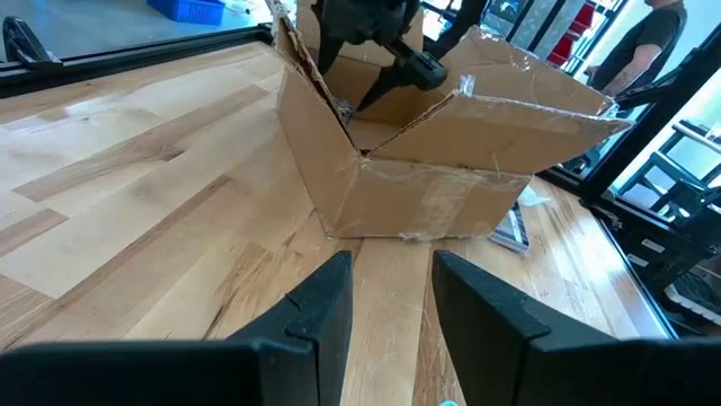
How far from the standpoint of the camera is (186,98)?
0.45 m

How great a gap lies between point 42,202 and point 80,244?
4.8cm

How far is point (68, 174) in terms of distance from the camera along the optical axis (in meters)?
0.28

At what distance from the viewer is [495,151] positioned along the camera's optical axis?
30.6cm

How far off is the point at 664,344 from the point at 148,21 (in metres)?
3.86

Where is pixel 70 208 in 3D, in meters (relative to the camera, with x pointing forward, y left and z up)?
(0.259, 0.210, -0.001)

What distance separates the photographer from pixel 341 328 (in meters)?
0.08

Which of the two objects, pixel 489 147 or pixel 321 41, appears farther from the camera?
pixel 321 41

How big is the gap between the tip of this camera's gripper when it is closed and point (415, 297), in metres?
0.23

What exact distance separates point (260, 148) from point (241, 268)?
0.19m

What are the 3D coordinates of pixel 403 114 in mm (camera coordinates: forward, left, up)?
(590, -65, 149)

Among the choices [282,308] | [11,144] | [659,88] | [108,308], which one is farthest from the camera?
[659,88]

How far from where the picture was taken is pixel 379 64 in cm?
48.9

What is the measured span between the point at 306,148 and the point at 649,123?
0.64 metres

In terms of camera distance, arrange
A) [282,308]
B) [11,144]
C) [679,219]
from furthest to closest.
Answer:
[679,219] → [11,144] → [282,308]

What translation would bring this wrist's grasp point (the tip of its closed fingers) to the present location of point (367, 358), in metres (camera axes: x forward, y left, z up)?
(0.147, 0.007, -0.087)

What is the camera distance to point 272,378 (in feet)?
0.12

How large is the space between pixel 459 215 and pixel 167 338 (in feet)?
0.94

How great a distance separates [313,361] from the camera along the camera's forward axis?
5.5 centimetres

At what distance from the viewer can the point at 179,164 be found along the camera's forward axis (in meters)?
0.34

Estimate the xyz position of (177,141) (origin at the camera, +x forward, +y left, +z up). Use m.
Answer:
(0.371, 0.190, 0.067)

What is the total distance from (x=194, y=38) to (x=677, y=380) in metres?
0.69

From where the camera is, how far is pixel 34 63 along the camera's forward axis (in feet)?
1.12

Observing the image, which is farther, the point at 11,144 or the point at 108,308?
the point at 11,144

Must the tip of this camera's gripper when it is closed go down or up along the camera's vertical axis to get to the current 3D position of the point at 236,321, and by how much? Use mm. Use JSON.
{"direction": "down", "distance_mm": 57}

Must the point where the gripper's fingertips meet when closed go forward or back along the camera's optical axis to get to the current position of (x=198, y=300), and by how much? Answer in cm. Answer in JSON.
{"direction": "forward", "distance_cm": 13.2}
